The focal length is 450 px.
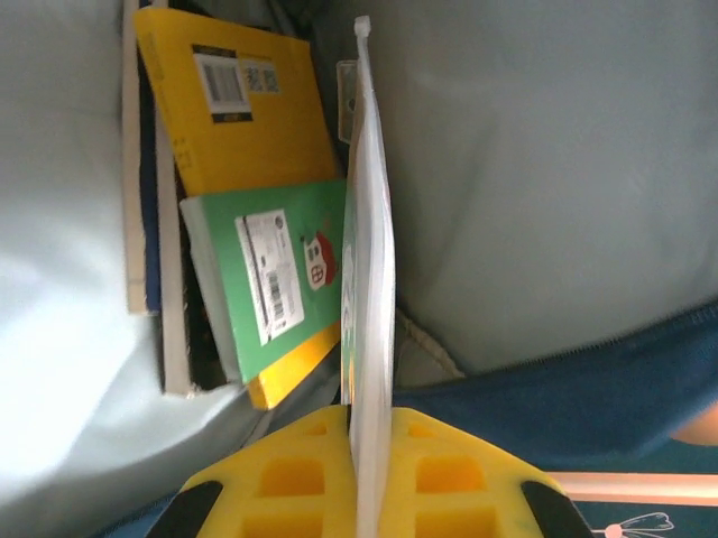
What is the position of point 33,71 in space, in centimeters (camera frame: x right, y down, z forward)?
(-12.0, -7.5, 16.3)

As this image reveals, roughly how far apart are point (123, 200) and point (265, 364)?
99mm

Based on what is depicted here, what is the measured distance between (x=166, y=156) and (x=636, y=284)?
211 mm

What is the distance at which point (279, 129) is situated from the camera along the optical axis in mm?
246

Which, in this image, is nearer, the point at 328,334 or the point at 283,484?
the point at 283,484

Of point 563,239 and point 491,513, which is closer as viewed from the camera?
point 491,513

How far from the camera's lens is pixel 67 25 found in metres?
0.17

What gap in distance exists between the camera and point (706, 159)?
16.5 centimetres

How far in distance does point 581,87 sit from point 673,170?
49 millimetres

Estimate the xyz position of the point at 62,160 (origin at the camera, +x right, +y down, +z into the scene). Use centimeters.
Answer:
(-11.6, -4.4, 17.2)

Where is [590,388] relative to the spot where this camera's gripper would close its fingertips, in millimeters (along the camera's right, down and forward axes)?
(98, 15, 93)

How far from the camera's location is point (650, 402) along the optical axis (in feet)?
0.58

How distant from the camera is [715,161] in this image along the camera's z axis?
0.16 metres

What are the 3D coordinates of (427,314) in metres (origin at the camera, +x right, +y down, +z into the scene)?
(0.045, 0.027, 0.284)

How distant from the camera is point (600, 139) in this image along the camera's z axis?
183 mm

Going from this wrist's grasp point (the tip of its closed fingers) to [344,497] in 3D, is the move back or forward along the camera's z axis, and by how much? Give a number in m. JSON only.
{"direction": "back", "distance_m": 0.034}

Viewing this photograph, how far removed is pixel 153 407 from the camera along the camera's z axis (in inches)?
8.33

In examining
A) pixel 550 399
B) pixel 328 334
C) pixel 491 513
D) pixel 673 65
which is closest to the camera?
pixel 491 513

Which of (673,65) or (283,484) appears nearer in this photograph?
(283,484)

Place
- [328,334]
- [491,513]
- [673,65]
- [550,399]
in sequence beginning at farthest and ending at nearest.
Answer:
1. [328,334]
2. [550,399]
3. [673,65]
4. [491,513]

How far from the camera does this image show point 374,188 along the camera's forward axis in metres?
0.07

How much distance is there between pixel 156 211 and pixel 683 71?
0.22 metres

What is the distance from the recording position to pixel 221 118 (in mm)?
205

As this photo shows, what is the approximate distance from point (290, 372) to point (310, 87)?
176 millimetres

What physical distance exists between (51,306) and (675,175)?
0.811 ft

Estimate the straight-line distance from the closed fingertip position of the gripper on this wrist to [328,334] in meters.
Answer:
0.18

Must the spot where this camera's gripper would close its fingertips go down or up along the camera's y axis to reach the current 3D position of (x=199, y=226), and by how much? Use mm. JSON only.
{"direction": "up", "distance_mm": 53}
